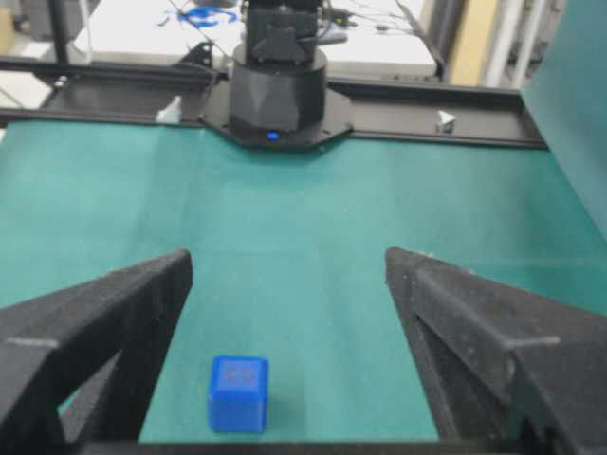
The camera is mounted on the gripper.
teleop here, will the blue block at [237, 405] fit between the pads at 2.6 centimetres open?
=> No
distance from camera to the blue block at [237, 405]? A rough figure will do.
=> About 41 centimetres.
